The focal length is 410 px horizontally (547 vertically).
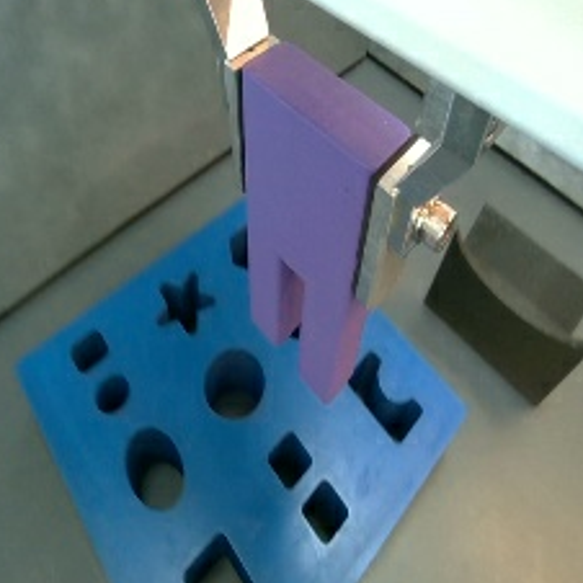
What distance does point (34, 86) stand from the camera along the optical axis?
0.35 meters

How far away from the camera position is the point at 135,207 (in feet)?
1.32

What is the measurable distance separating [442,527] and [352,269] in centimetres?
23.1

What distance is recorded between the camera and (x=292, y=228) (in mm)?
147

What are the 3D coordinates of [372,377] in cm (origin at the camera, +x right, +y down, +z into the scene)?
(6.2, 5.0, 31.0)

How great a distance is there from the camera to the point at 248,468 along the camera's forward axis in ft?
0.83

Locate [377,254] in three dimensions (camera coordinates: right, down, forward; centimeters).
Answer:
(2.6, -0.8, 12.3)

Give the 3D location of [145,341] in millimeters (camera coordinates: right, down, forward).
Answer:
(-105, 27, 289)

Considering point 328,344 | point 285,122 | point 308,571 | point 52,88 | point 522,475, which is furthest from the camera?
point 52,88

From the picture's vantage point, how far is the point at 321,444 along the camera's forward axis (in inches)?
10.45

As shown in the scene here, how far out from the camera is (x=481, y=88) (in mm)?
70

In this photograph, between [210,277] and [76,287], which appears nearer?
[210,277]

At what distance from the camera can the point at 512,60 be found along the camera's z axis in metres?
0.07

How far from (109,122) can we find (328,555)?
1.128ft

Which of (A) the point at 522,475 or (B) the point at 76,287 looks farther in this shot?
(B) the point at 76,287

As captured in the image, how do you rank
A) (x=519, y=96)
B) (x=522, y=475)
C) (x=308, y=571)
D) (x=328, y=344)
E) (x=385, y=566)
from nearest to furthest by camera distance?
(x=519, y=96)
(x=328, y=344)
(x=308, y=571)
(x=385, y=566)
(x=522, y=475)

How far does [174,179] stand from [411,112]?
12.72 inches

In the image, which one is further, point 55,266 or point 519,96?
point 55,266

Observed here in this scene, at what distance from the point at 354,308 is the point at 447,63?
3.36 inches

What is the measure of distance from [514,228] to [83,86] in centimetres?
42.7

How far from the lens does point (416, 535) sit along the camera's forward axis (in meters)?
0.29

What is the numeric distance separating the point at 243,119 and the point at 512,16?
9.5cm

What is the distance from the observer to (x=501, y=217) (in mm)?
411
